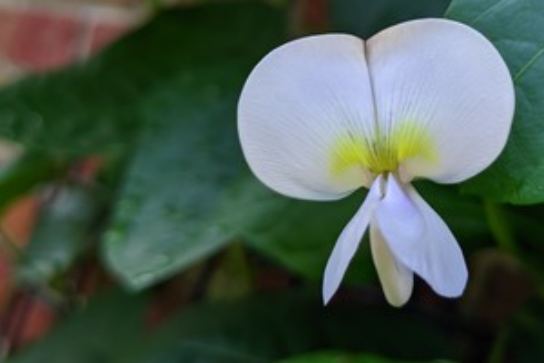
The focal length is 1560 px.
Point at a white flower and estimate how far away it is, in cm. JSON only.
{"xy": [379, 138], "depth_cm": 16.1}
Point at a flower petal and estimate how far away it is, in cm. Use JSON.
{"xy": [441, 97], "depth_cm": 15.7}
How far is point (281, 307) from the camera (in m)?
0.257
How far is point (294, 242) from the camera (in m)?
0.209
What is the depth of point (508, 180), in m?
0.160
